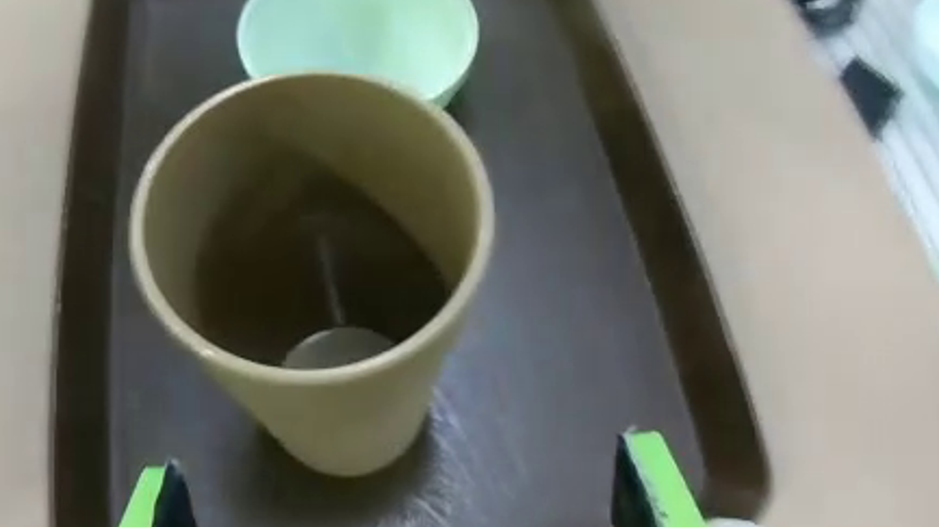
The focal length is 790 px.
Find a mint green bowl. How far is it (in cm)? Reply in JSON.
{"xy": [365, 14], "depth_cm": 40.7}
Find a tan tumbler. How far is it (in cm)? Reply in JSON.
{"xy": [313, 222], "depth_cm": 27.7}
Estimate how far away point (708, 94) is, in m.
0.419
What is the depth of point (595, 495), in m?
0.299
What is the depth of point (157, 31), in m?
0.448
